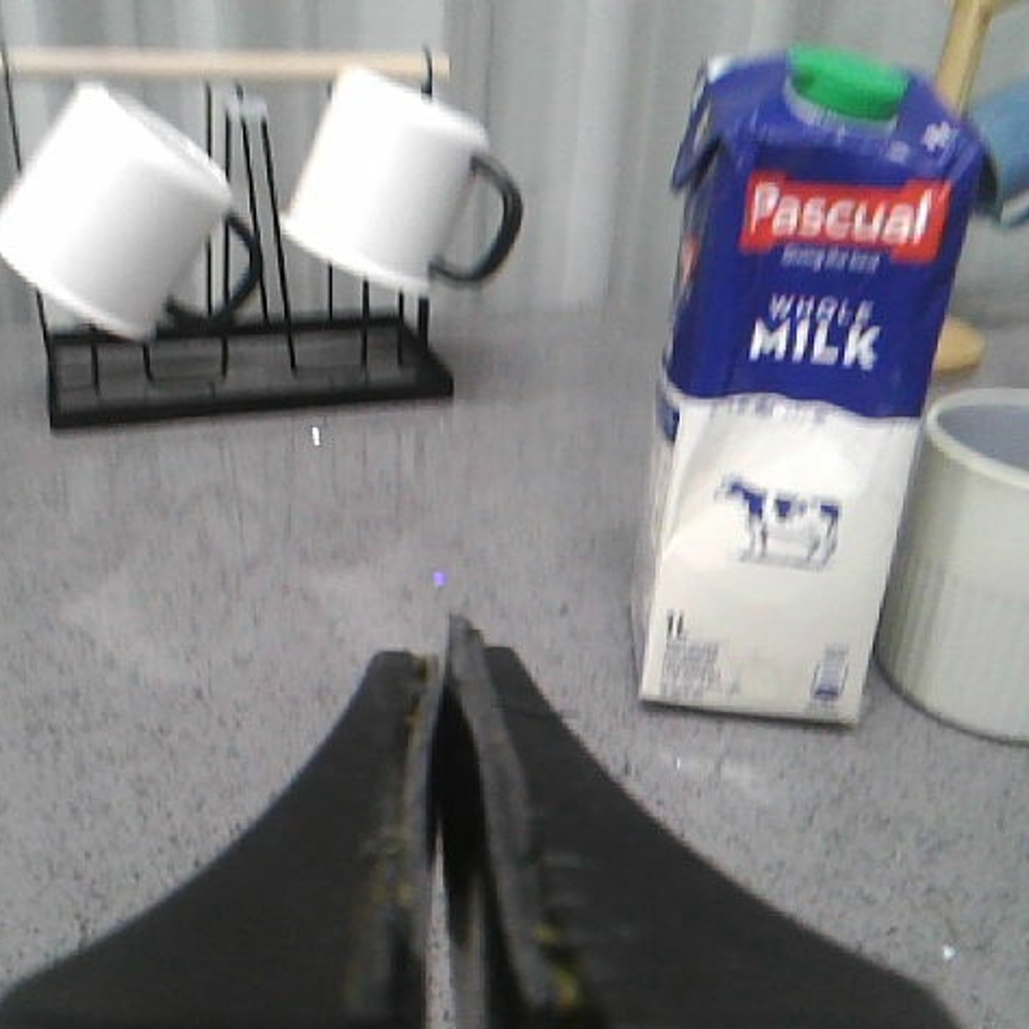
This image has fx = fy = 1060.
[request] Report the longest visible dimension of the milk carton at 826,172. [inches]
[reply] Approximately 8.2 inches.
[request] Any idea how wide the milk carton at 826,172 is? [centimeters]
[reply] It measures about 7.6 centimeters.
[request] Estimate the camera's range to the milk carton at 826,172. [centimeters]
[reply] It's about 29.8 centimeters away.
